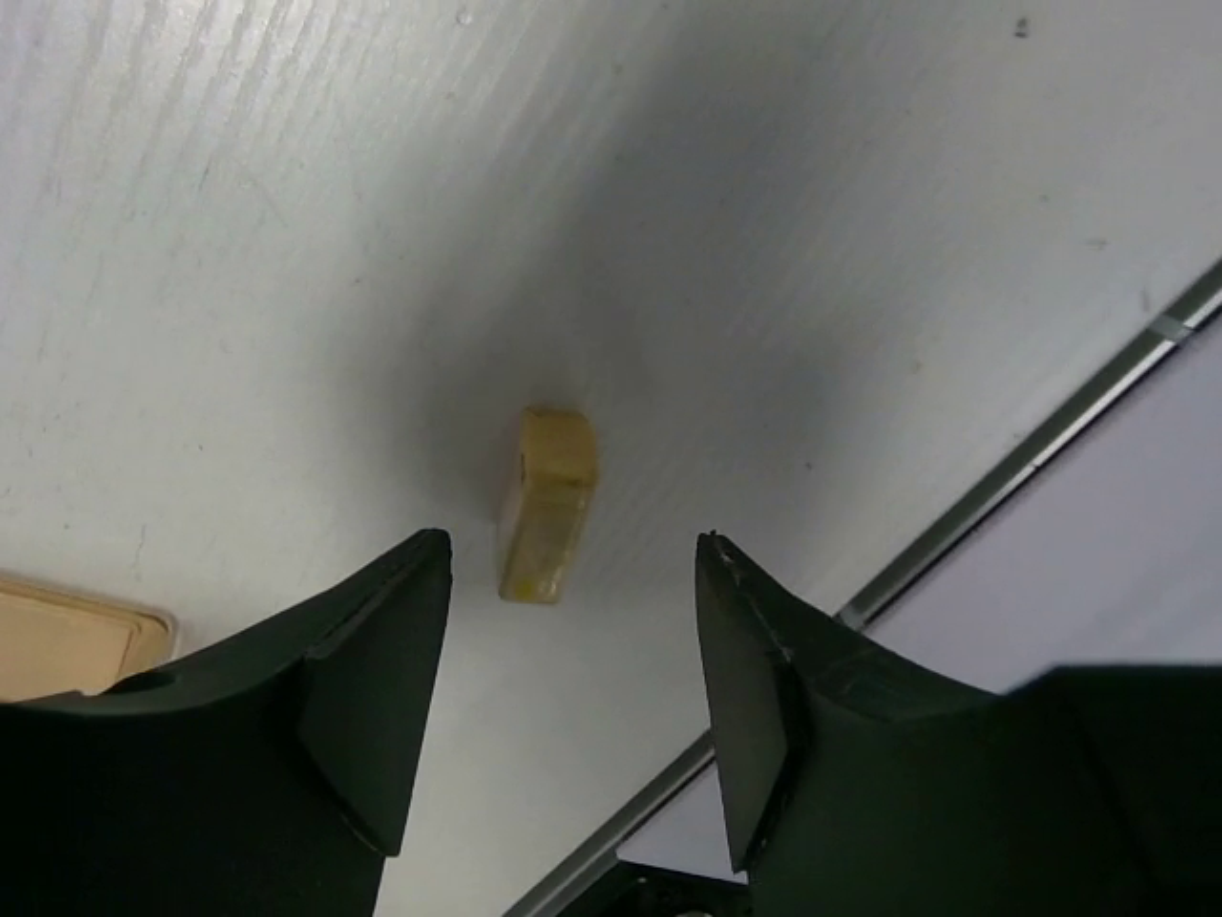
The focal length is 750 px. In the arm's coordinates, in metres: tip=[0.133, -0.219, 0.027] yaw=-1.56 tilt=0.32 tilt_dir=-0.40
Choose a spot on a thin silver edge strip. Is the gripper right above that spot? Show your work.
Thin silver edge strip: at (1041, 455)
Going straight down, the gripper lands at: (569, 550)
Gap right in the picture ≈ 0.110 m
Gap up in the picture ≈ 0.004 m
Picture right, in the arm's axes = (cos(yaw), sin(yaw)) = (cos(-1.56), sin(-1.56)) = (0.011, -1.000)
Picture up, in the arm's axes = (-sin(yaw), cos(yaw)) = (1.000, 0.011)
Move = gap right × picture right + gap up × picture up = 0.110 × (0.011, -1.000) + 0.004 × (1.000, 0.011) = (0.005, -0.110) m
Goal = tip + move = (0.133, -0.219) + (0.005, -0.110) = (0.138, -0.329) m
Distance to move = √(0.005² + (-0.110)²) = 0.110 m
Lined up (within 0.02 m)? 0.110 ≥ 0.02, so no
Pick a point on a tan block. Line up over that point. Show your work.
Tan block: at (545, 501)
Going straight down, the gripper lands at: (569, 550)
Gap right in the picture ≈ -0.005 m
Gap up in the picture ≈ 0.016 m
Picture right, in the arm's axes = (cos(yaw), sin(yaw)) = (cos(-1.56), sin(-1.56)) = (0.011, -1.000)
Picture up, in the arm's axes = (-sin(yaw), cos(yaw)) = (1.000, 0.011)
Move = gap right × picture right + gap up × picture up = -0.005 × (0.011, -1.000) + 0.016 × (1.000, 0.011) = (0.016, 0.005) m
Goal = tip + move = (0.133, -0.219) + (0.016, 0.005) = (0.149, -0.214) m
Distance to move = √(0.016² + 0.005²) = 0.017 m
Lined up already (within 0.02 m)? 0.017 < 0.02, so yes
